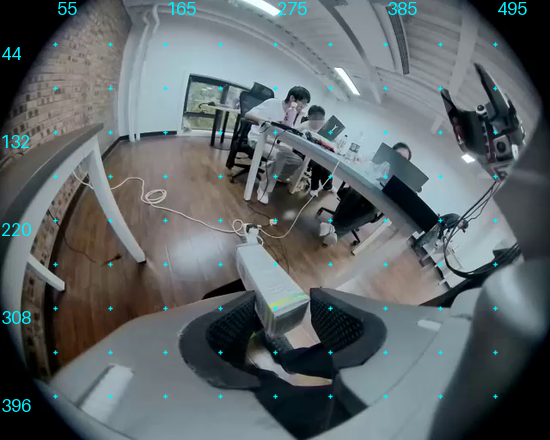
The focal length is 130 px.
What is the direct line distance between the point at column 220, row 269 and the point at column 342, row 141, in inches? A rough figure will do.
60

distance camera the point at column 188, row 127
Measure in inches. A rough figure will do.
84

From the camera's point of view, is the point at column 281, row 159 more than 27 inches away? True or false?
true

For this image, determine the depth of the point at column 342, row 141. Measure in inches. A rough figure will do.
42

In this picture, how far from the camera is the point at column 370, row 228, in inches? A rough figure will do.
80

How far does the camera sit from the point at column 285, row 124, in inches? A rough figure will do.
32

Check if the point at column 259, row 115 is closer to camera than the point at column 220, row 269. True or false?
false

